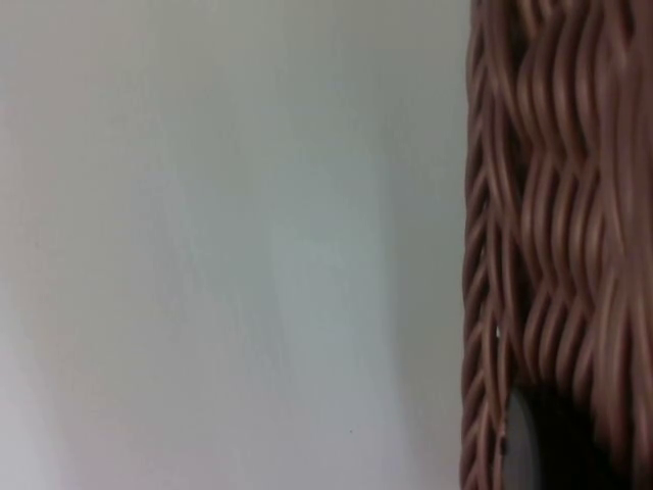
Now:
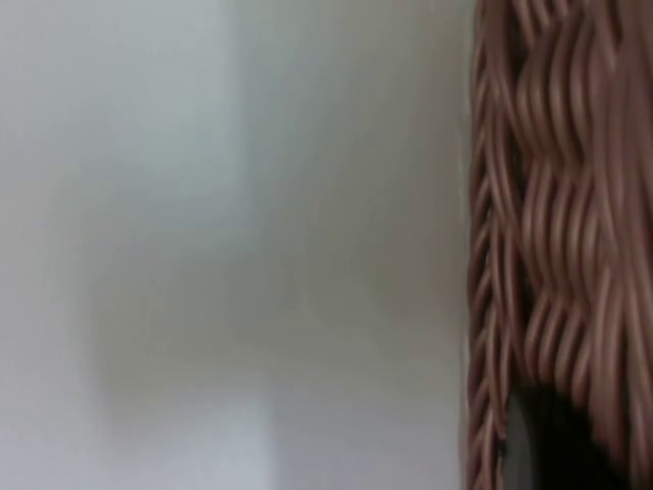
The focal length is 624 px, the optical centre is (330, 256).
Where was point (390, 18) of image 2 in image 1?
out of view
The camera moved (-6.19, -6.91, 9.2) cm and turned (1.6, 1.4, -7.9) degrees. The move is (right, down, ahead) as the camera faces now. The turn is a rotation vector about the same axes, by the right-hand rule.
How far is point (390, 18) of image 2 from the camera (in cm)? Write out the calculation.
Match in image 1: out of view, so can't triangulate
Depth by eye ≈ 13.9 cm
